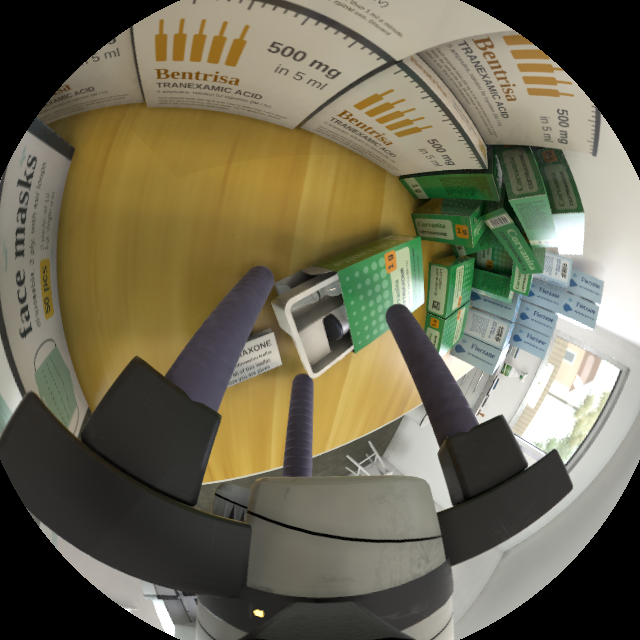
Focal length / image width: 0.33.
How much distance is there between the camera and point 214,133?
81mm

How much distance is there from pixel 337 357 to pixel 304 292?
59mm

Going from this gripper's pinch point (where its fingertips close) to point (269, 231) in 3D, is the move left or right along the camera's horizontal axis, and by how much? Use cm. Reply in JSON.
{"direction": "left", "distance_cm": 3.3}

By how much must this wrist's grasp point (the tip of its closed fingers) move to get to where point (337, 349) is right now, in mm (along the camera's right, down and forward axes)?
(12, 18, 17)

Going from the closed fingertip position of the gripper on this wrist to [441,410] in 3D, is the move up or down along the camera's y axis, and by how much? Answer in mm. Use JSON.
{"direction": "down", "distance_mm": 28}

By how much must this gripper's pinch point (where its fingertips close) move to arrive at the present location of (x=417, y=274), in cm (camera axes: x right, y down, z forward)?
(8.6, -4.5, 3.1)

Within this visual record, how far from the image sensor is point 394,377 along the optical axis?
0.891ft

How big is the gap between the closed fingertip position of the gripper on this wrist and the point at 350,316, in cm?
2.1

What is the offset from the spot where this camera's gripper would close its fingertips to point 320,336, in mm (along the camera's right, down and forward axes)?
(0, 7, 4)

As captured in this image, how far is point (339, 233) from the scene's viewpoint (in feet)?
0.502

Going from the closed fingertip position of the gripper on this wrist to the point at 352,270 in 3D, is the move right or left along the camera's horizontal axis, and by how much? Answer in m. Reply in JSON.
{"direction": "right", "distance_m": 0.020}

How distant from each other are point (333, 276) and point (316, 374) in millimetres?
66

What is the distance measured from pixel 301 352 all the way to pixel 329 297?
0.174 feet

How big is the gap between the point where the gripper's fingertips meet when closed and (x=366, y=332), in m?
0.039

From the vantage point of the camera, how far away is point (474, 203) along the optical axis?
14.9 centimetres

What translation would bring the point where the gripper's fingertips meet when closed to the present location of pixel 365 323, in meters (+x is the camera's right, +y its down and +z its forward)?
(0.033, -0.001, 0.013)

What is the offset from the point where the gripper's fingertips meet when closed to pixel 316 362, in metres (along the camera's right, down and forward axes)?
(-0.003, 0.027, 0.009)

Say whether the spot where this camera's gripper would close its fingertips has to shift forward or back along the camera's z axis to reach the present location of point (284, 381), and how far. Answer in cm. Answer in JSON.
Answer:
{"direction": "forward", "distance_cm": 3.1}

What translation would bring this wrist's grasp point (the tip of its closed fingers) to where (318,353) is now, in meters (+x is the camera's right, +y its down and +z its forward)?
(-0.002, 0.020, 0.008)

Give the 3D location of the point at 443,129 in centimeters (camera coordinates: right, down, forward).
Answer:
(7.2, -11.1, 7.1)
